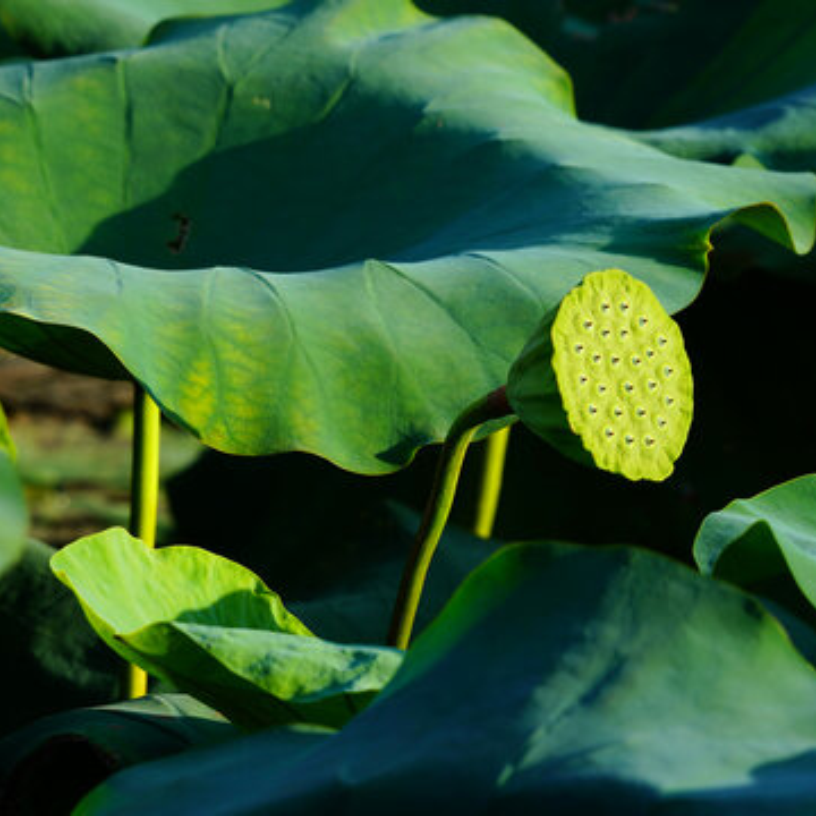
(1) I need the width of the yellow-green seed pod located at (608, 377).
Solution: 0.3 feet
(2) Let me know the depth of the yellow-green seed pod located at (608, 377).
Solution: 4.0 feet
